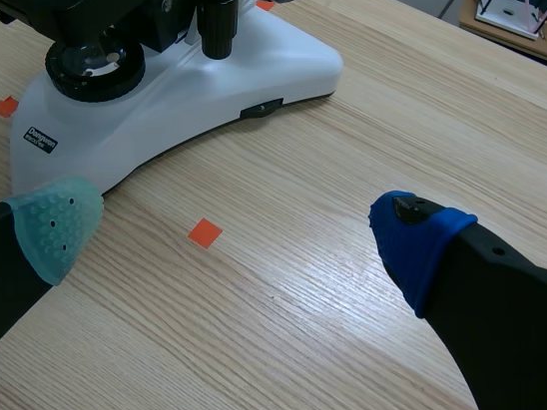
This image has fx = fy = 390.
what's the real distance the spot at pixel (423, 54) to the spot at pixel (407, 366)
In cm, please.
~33.6 centimeters
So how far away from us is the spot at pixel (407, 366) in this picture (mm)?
275 millimeters or so.
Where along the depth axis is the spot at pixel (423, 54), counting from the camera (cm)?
About 43.9 centimeters from the camera.
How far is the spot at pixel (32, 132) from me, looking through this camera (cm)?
25.9 centimeters.
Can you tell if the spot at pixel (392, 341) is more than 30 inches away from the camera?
no
